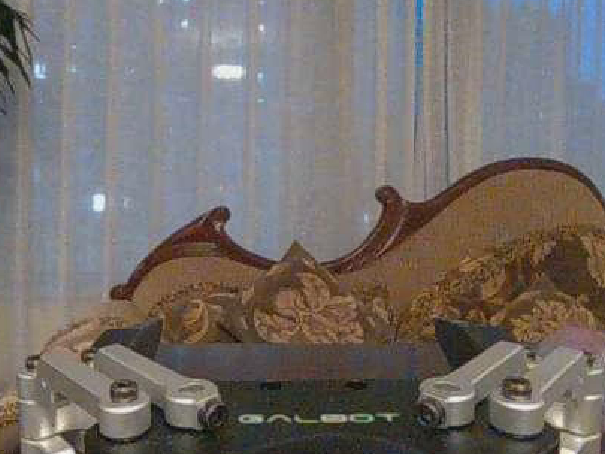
Q: Give the depth of pixel x=454, y=73 relative to the camera. [meters] Roughly is fine.
A: about 2.7 m
Q: Estimate how far from the lens pixel x=218, y=257 is. [meters] Roughly is fine.
A: about 1.9 m
Q: Pixel x=20, y=160 is how far from the camera? [meters] Roughly is fine.
A: about 2.4 m
Q: Check if pixel x=359, y=323 is closer to camera than pixel x=242, y=138. Reply YES or NO.
A: YES
Q: How far does pixel x=105, y=42 lie from the point of view of this shot? [meters] Roughly is fine.
A: about 2.4 m
Q: Estimate the real-world distance between pixel x=218, y=257 and pixel x=454, y=73. [meters] Roughly is fine.
A: about 1.5 m
